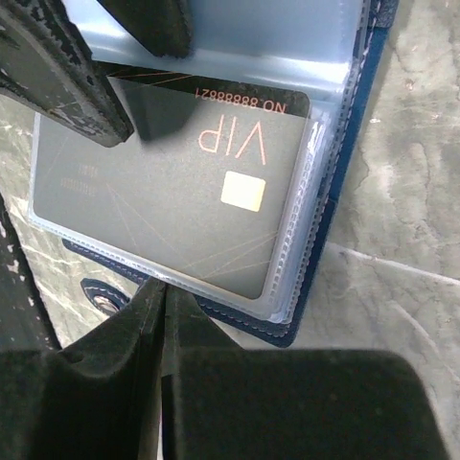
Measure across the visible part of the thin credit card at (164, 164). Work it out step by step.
Real size ≈ 5.8 cm
Edges: (144, 259), (184, 74)
Apparent size = sqrt((184 - 144)^2 + (259 - 74)^2) = 189 px
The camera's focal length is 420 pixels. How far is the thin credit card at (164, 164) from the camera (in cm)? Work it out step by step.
Distance = focal length * real size / apparent size = 420 * 5.8 / 189 = 12.9 cm
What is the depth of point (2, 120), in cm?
17.9
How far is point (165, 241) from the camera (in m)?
0.130
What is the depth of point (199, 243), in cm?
12.4
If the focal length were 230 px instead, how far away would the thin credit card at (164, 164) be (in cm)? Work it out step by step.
Distance = focal length * real size / apparent size = 230 * 5.8 / 189 = 7.1 cm
